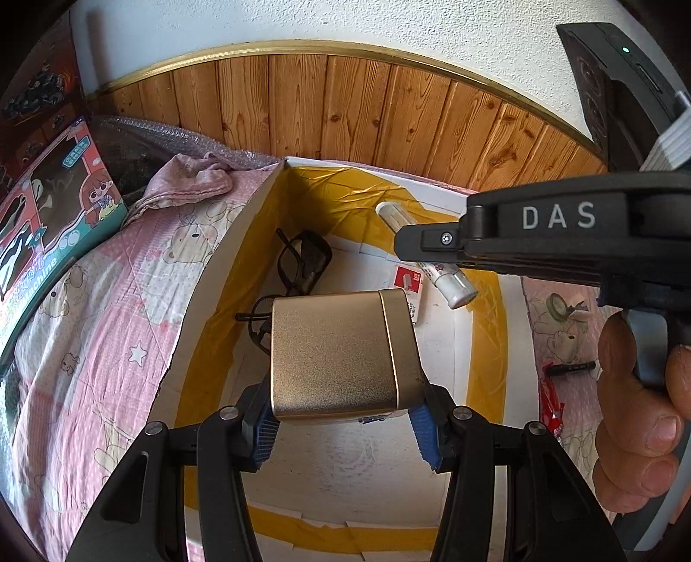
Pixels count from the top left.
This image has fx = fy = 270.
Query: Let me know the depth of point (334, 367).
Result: 8.5 centimeters
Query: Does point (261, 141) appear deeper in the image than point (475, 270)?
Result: yes
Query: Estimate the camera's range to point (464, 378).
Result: 25.5 centimeters
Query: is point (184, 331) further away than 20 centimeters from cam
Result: no
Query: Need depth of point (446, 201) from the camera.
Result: 24.3 centimeters
